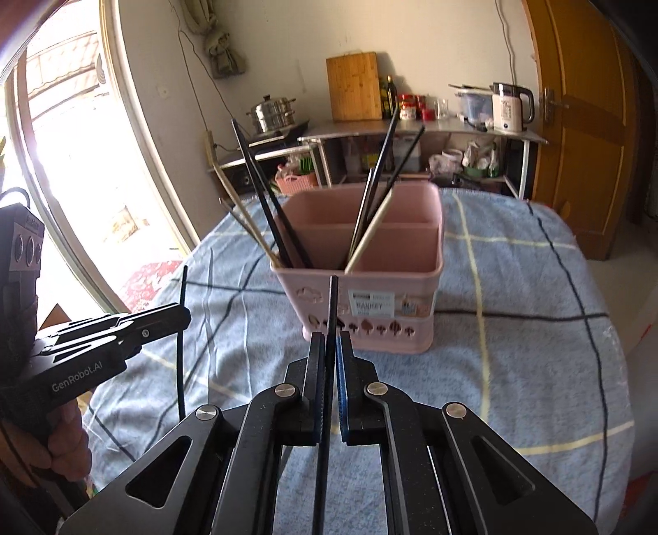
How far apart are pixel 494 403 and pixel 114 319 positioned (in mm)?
323

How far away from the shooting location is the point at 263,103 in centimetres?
113.7

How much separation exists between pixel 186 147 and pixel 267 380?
4.812 ft

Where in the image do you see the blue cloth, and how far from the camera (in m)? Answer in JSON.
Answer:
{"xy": [534, 329], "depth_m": 0.213}

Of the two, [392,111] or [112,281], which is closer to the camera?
[392,111]

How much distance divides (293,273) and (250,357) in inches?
5.31

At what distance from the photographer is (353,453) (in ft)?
0.60

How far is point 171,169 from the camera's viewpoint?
1121 millimetres

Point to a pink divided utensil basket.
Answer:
(411, 271)

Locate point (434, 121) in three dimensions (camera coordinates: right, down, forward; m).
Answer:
(0.551, -0.796, 1.041)

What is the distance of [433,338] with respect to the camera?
24.9 centimetres

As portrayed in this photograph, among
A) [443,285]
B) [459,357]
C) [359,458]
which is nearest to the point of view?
[359,458]

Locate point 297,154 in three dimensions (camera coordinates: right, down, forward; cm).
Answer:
(-16.2, -66.2, 125.4)

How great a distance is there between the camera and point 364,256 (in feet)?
0.75

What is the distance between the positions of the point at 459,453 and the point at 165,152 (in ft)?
5.07

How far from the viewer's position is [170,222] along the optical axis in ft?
4.31

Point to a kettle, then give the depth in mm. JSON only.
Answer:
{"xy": [512, 107], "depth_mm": 664}

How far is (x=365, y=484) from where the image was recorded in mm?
157

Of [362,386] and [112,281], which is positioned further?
[112,281]

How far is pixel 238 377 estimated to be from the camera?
0.861ft
